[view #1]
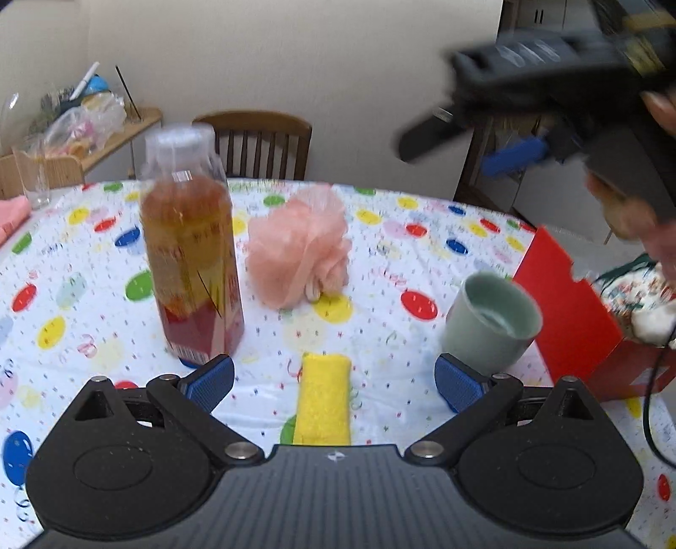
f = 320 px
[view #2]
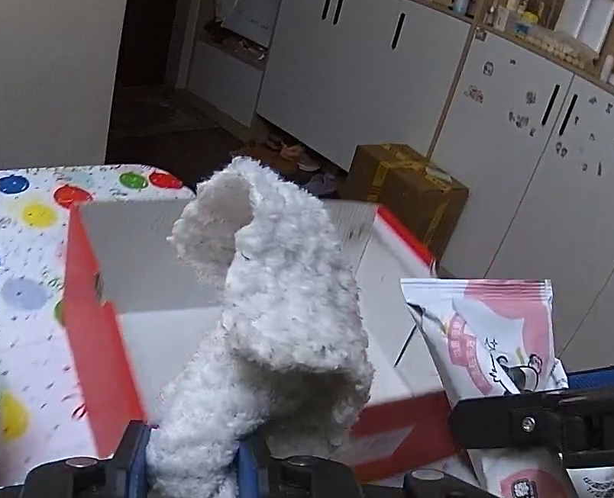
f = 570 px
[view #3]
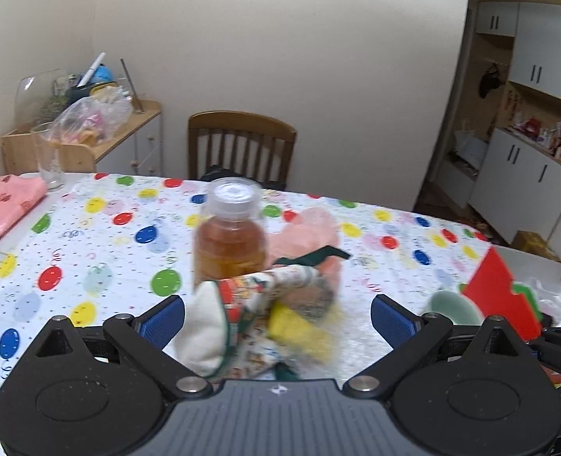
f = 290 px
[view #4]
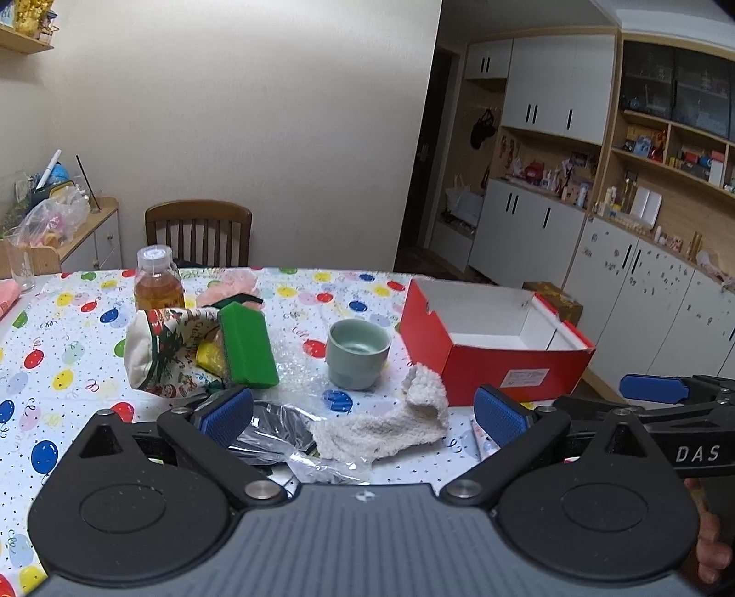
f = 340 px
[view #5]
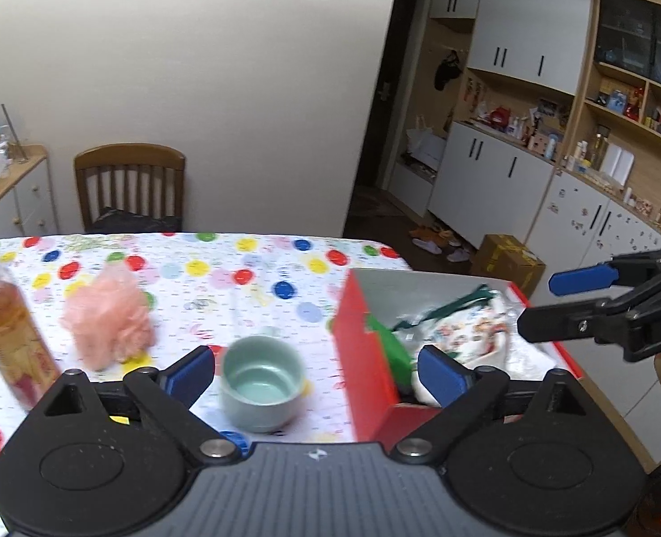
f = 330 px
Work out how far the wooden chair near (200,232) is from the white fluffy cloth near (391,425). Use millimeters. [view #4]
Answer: 1223 mm.
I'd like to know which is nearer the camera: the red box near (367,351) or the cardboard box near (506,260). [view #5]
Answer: The red box.
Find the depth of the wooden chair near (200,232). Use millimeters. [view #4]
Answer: 1286 mm.
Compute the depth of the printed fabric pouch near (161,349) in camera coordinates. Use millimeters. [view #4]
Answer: 322 mm.
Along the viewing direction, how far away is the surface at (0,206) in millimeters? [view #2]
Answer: 538 mm.
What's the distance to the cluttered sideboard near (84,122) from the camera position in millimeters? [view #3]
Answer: 638 mm.
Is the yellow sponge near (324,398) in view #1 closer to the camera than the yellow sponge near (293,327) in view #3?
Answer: Yes.
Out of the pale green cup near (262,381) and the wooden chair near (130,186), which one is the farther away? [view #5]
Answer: The wooden chair.
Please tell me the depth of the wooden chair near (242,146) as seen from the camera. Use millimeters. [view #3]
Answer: 1232 mm.
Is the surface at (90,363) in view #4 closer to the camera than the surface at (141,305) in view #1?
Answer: No.
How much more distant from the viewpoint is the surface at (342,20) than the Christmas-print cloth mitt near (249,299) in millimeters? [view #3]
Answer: 748 mm.
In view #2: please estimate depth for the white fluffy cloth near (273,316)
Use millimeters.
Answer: 138 mm.
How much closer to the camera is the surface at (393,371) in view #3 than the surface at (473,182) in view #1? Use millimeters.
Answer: 2912 mm.
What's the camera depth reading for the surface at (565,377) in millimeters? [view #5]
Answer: 79 mm.
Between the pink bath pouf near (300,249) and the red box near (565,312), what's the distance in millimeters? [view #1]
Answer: 298 mm.
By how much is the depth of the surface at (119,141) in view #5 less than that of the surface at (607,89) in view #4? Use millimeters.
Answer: 461 mm.
